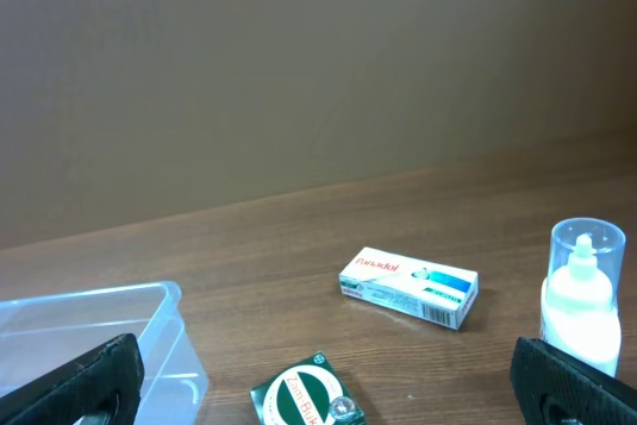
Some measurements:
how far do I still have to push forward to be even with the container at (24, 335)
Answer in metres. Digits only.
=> 0.200
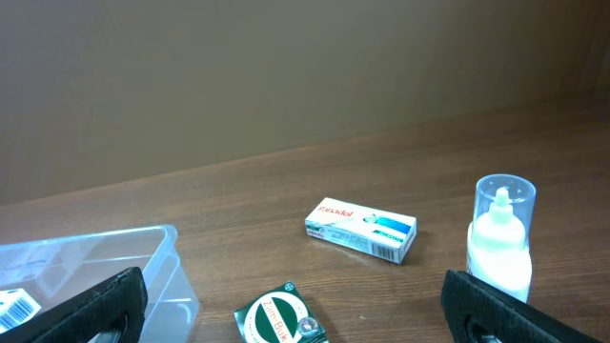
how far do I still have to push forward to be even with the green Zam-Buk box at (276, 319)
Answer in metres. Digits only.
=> 0.113
